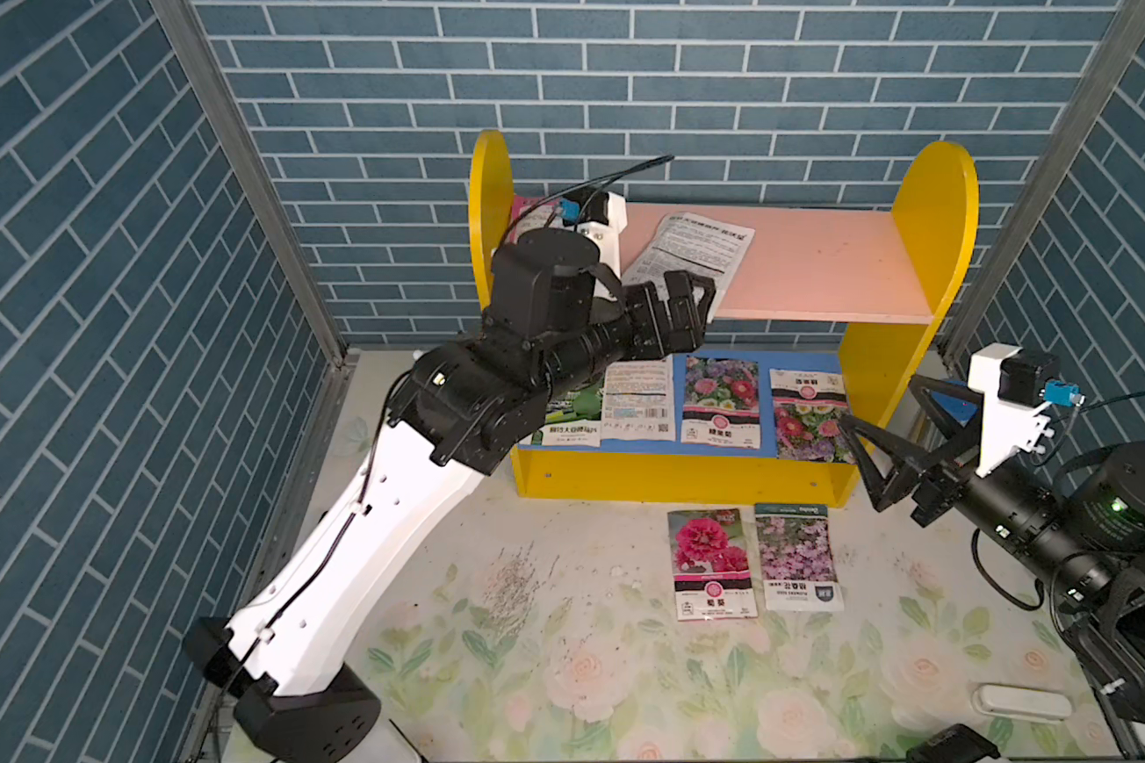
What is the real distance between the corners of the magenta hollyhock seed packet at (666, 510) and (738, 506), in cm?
11.2
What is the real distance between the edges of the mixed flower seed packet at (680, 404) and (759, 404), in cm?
11.6
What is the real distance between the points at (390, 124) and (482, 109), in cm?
13.8
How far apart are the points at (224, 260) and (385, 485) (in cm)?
71.8
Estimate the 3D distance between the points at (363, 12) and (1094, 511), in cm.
94.1
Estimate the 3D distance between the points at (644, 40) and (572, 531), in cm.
69.6
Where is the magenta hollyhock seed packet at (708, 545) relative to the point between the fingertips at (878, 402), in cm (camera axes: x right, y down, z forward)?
-9.2, 21.4, 41.1
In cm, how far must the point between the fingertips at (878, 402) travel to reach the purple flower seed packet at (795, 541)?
45.3
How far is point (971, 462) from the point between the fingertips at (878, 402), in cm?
10.4
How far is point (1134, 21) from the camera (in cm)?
80.8
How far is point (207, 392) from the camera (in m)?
0.887
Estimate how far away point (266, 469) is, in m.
1.040
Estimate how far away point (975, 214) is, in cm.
64.6
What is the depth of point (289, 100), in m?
0.907
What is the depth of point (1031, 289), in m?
1.048
